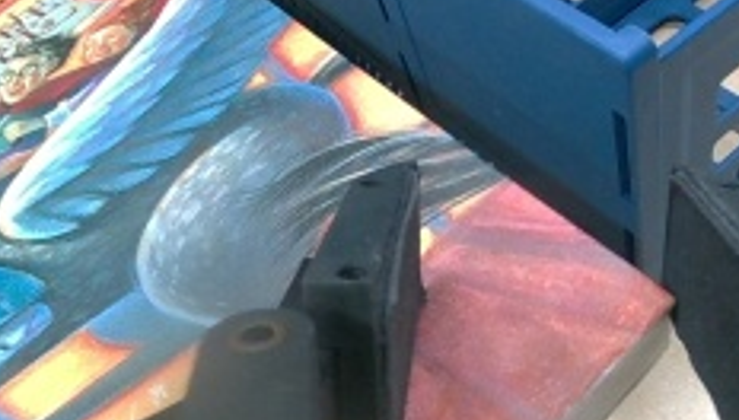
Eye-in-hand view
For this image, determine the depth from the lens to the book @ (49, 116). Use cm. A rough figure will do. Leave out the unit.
17
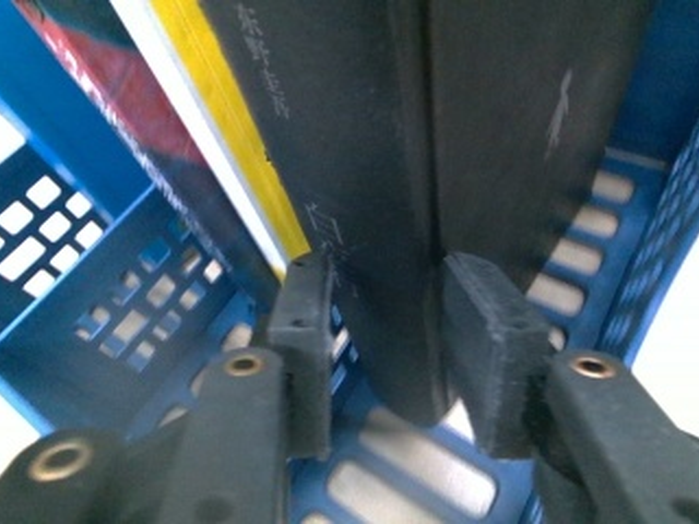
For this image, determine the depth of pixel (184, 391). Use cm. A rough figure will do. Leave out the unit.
22
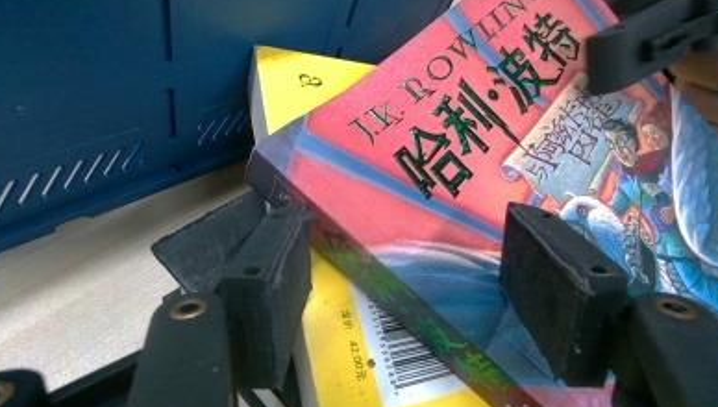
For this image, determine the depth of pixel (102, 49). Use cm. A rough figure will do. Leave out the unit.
11
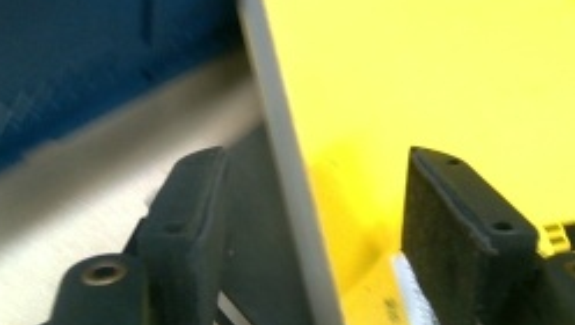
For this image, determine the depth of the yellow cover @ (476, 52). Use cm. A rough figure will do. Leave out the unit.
15
